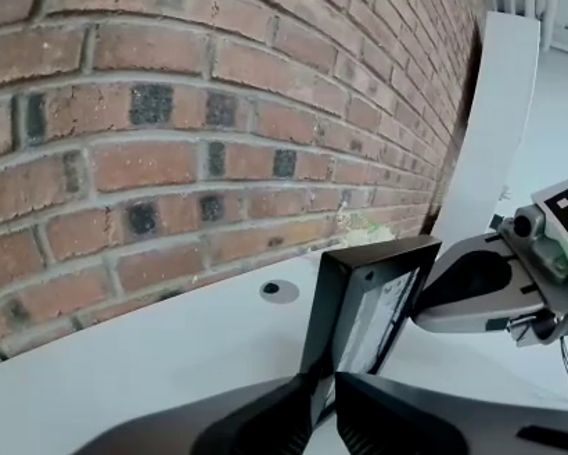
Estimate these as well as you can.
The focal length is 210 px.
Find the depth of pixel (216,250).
11.6 inches
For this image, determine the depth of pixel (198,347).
7.7 inches
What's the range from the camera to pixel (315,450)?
4.2 inches
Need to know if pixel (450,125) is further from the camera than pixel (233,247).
yes
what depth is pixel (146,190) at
8.5 inches
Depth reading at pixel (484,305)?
4.1 inches
